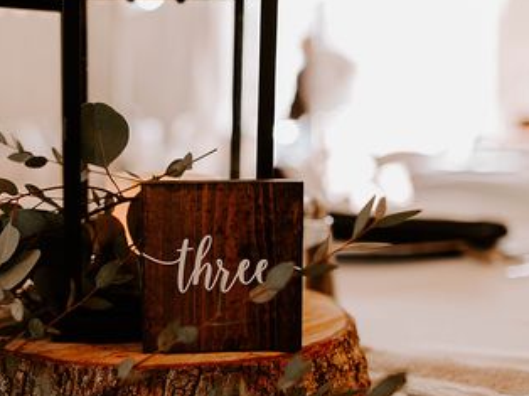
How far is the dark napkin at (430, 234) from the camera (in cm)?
140.9
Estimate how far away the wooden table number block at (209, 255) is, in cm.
55.0
